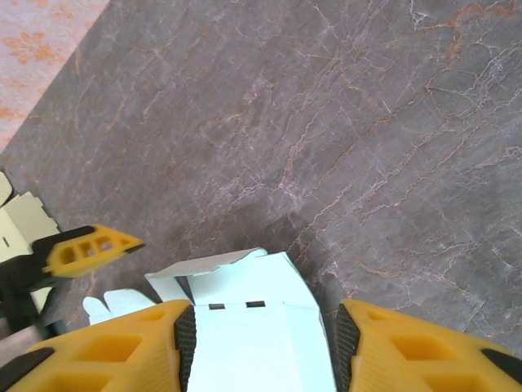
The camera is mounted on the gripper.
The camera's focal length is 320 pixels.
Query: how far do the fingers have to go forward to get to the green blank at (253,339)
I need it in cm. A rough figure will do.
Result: 12
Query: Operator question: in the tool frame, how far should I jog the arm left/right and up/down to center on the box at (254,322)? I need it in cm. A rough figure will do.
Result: left: 1, down: 14
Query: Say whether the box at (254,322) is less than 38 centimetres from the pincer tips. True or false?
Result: True.
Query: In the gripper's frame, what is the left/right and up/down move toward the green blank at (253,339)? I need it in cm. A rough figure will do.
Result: left: 1, down: 16
